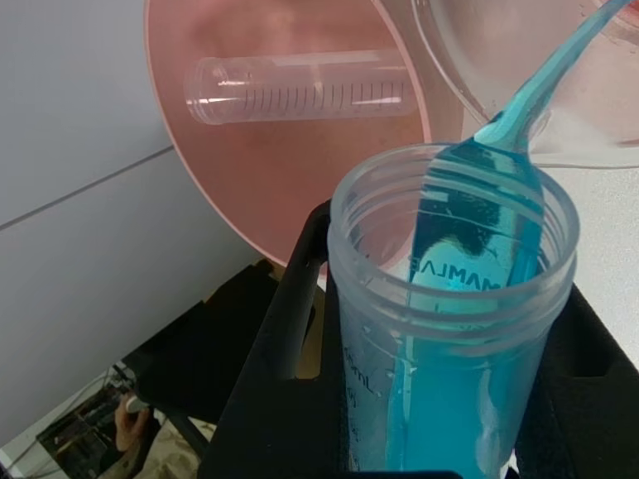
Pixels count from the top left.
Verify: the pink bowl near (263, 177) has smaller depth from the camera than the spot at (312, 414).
no
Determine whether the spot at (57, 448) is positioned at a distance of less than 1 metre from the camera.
no
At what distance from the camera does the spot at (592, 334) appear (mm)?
Close to 82 millimetres.
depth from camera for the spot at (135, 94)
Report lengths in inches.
Estimated at 14.4 inches.
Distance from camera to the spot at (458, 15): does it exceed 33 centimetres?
no
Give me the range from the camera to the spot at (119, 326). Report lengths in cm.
The camera is 61.6 centimetres from the spot at (119, 326).
